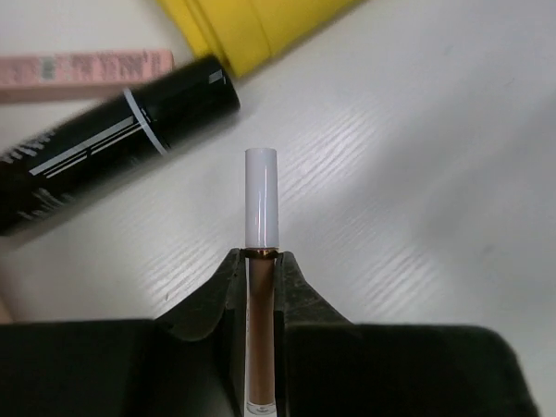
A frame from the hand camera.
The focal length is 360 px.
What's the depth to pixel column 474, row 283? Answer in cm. I'd say 21.8 cm.
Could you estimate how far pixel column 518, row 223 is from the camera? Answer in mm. Roughly 223 mm.
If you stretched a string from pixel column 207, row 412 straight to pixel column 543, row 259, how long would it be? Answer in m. Straight line: 0.237 m.
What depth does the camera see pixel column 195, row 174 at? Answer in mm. It's about 220 mm away.
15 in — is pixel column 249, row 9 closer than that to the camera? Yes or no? yes
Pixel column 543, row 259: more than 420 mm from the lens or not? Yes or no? no
